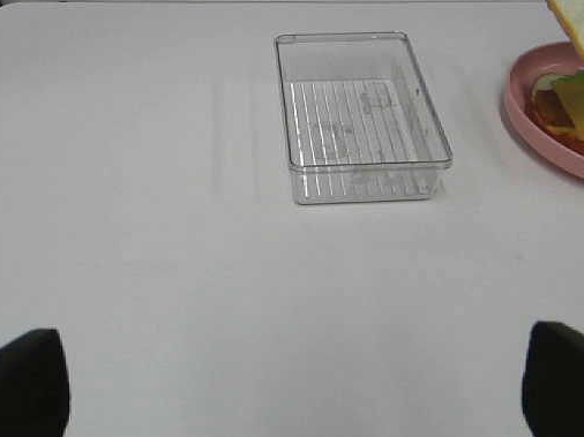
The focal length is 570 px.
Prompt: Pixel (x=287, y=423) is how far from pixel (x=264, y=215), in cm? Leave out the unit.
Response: 17.4

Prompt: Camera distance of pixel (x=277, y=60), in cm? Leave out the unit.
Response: 54.9

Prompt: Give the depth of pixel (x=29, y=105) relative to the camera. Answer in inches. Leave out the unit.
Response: 21.8

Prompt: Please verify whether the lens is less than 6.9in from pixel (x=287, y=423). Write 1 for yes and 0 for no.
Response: 0

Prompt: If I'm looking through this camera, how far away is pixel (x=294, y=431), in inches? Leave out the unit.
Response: 14.0

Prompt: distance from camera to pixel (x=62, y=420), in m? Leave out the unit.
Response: 0.119

